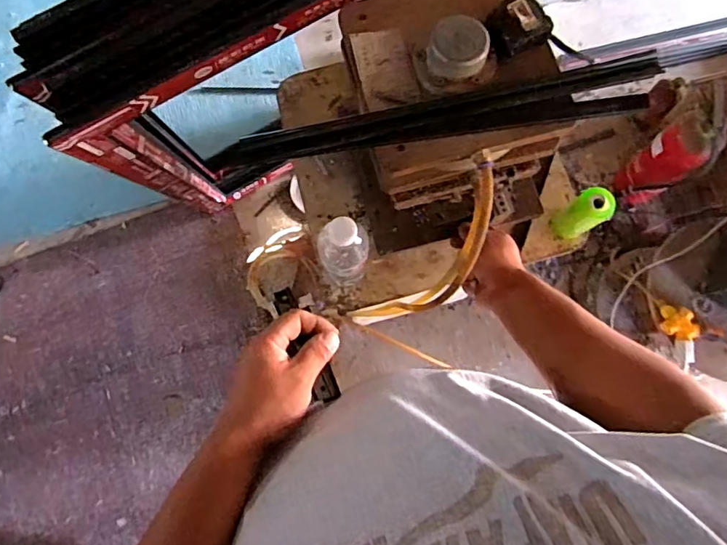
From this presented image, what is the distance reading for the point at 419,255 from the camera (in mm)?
816

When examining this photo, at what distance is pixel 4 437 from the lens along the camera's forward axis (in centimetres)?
158.0

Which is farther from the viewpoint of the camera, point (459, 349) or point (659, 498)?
point (459, 349)

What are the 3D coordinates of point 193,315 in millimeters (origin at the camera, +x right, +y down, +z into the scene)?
(-537, 132, 1617)

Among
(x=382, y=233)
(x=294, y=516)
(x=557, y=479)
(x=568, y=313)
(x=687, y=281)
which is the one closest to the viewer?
(x=557, y=479)

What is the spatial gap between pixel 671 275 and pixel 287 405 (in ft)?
3.912

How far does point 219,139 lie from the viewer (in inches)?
71.57

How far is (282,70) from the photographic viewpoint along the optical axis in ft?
5.887

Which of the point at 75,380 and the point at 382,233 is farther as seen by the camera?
the point at 75,380

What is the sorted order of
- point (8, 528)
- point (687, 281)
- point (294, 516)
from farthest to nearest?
point (8, 528) → point (687, 281) → point (294, 516)

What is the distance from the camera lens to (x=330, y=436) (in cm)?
45.9

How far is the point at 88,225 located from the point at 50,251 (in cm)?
14.3

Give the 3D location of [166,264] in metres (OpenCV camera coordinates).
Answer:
(-0.634, -0.027, 1.639)

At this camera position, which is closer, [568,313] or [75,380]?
[568,313]

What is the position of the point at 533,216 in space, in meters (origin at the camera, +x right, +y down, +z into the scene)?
(0.256, -0.087, 0.797)

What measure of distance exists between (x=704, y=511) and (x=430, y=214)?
50.1cm

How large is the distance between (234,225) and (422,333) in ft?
2.266

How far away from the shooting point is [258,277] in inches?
60.99

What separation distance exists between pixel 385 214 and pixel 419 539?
1.603ft

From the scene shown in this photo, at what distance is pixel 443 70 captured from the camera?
529 mm

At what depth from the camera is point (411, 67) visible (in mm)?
562

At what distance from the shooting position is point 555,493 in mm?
322

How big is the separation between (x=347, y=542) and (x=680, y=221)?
1.631 meters
